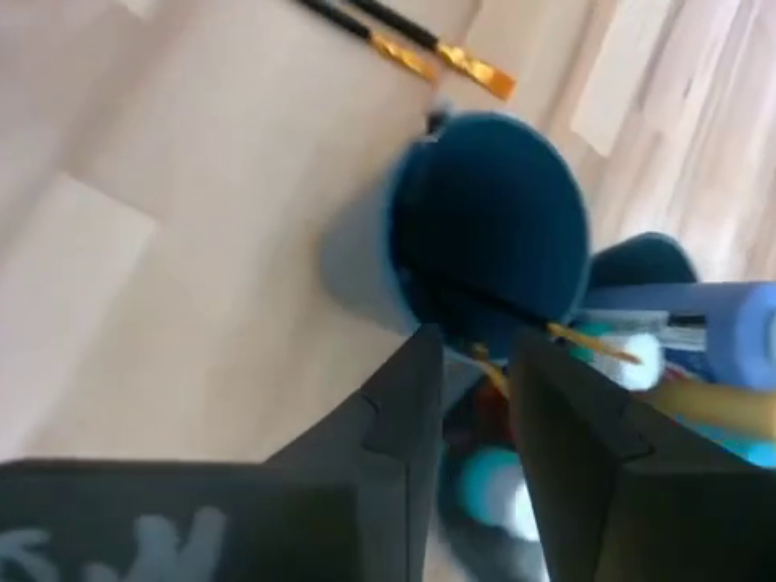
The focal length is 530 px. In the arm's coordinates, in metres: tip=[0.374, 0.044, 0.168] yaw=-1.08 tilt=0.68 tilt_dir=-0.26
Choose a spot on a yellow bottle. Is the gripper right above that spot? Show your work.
Yellow bottle: at (746, 409)
Going straight down, the gripper lands at: (283, 367)
Gap right in the image ≈ 0.187 m
Gap up in the image ≈ -0.019 m
Image right, in the arm's axes = (cos(yaw), sin(yaw)) = (cos(-1.08), sin(-1.08)) = (0.471, -0.882)
Image up, in the arm's axes = (-sin(yaw), cos(yaw)) = (0.882, 0.471)
Move = gap right · image right + gap up · image up = 0.187 · (0.471, -0.882) + (-0.019) · (0.882, 0.471) = (0.071, -0.174) m
Goal = tip + move = (0.374, 0.044) + (0.071, -0.174) = (0.445, -0.130) m
Length of the move = √(0.071² + (-0.174)²) = 0.188 m
Lined up (within 0.02 m)? 0.188 ≥ 0.02, so no
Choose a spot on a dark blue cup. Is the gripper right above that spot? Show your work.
Dark blue cup: at (489, 227)
Going straight down, the gripper lands at: (283, 367)
Gap right in the image ≈ 0.067 m
Gap up in the image ≈ 0.063 m
Image right, in the arm's axes = (cos(yaw), sin(yaw)) = (cos(-1.08), sin(-1.08)) = (0.471, -0.882)
Image up, in the arm's axes = (-sin(yaw), cos(yaw)) = (0.882, 0.471)
Move = gap right · image right + gap up · image up = 0.067 · (0.471, -0.882) + 0.063 · (0.882, 0.471) = (0.087, -0.029) m
Goal = tip + move = (0.374, 0.044) + (0.087, -0.029) = (0.461, 0.015) m
Length of the move = √(0.087² + (-0.029)²) = 0.092 m
Lined up (within 0.02 m)? 0.092 ≥ 0.02, so no
